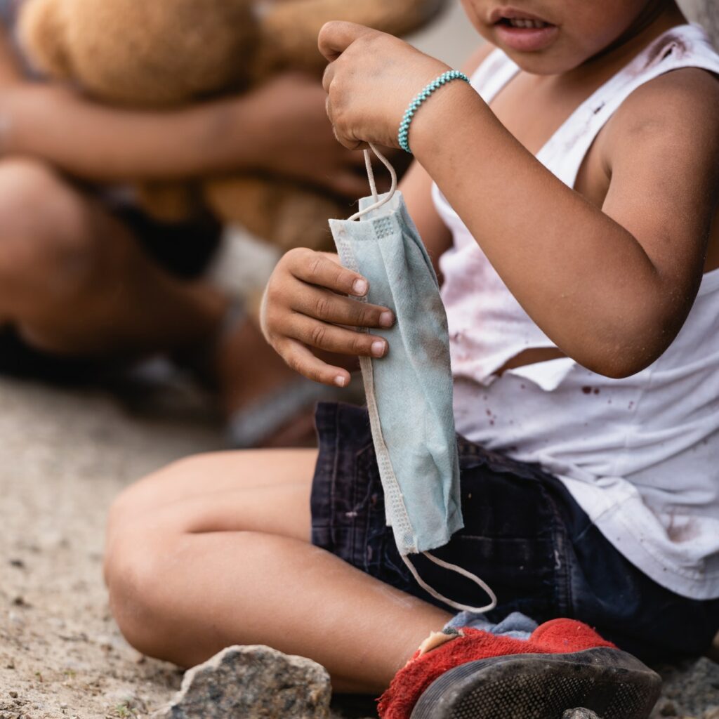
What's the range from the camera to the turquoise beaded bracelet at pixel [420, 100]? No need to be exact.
The depth is 741 mm.

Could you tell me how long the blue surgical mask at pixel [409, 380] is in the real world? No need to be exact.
Looks like 229 mm.

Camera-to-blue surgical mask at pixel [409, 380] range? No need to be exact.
I'd say 786 mm.

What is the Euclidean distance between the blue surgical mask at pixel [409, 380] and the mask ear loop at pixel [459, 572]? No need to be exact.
My estimate is 115 mm.

